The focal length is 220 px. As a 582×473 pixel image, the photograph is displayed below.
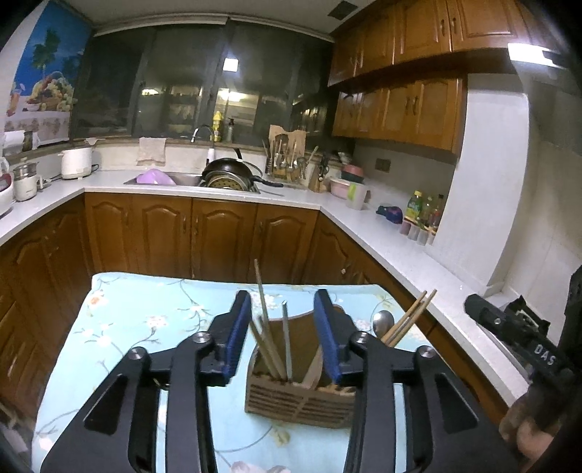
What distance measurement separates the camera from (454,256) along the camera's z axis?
0.706m

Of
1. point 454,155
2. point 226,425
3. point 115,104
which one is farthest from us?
point 115,104

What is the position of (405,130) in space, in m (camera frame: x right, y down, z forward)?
(0.640, -0.558, 0.923)

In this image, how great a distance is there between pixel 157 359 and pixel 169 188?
3.848ft

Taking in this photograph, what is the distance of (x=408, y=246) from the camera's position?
882mm

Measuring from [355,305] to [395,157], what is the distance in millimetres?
1284

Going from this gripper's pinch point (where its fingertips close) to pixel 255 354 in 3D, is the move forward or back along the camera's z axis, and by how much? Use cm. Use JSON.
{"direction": "forward", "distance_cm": 8.2}

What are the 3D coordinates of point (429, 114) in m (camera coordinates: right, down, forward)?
(0.689, -0.577, 0.751)

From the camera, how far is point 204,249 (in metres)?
1.235

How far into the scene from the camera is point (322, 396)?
20.0 cm

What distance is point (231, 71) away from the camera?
1418 millimetres

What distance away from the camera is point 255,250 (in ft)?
4.293

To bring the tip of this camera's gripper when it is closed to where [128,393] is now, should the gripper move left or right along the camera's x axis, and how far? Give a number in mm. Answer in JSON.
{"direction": "left", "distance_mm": 47}

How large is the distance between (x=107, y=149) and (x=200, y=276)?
1.288 meters

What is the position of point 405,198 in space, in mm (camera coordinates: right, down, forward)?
(806, -258, 1270)

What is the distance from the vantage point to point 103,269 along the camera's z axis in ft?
3.690

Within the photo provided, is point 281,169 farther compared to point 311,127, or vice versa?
point 311,127

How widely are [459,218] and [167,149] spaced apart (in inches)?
71.43

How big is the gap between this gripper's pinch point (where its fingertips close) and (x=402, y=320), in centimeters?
17.8

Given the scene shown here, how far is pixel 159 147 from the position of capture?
1.381 meters

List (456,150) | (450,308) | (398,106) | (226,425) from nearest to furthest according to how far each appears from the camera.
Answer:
(226,425)
(450,308)
(456,150)
(398,106)

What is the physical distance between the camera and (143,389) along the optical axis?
0.167 ft

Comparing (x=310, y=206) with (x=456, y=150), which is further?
(x=310, y=206)

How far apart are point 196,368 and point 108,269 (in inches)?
60.38

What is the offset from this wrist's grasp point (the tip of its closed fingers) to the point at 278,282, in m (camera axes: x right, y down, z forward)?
(-0.011, 0.248, 1.312)

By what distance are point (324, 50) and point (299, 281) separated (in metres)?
1.997

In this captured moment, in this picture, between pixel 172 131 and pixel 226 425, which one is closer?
pixel 226 425
